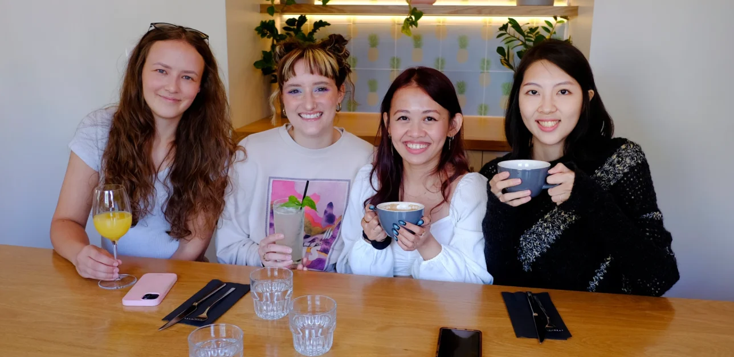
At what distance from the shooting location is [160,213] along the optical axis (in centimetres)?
190

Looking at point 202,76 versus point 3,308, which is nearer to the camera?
point 3,308

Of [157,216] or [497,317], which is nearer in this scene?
[497,317]

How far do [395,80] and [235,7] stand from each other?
1404mm

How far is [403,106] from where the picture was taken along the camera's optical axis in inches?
66.3

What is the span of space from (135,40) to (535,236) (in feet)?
7.19

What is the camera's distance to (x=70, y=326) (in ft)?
3.84

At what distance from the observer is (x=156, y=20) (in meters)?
2.80

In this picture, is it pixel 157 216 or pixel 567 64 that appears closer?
pixel 567 64

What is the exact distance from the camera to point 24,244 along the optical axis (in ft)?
9.97

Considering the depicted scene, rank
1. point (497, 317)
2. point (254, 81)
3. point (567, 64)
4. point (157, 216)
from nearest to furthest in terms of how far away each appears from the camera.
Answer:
point (497, 317) < point (567, 64) < point (157, 216) < point (254, 81)

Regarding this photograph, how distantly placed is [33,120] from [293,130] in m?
1.73

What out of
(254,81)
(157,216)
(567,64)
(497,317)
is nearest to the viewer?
(497,317)

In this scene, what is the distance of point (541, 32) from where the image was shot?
326 centimetres

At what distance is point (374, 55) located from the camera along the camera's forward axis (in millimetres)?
3506

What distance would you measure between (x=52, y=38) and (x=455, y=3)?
2156 millimetres

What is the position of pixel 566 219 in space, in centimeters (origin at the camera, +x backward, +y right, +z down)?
(-154, 54, 11)

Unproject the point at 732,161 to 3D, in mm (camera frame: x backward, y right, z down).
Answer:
(-2243, 1449, -69)

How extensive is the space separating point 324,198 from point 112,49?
5.31 feet

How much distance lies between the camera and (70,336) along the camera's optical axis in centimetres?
113

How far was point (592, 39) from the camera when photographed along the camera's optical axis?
2.29 m

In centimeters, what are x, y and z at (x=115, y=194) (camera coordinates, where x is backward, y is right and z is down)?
(-142, -62, 4)

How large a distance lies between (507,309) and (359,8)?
234cm
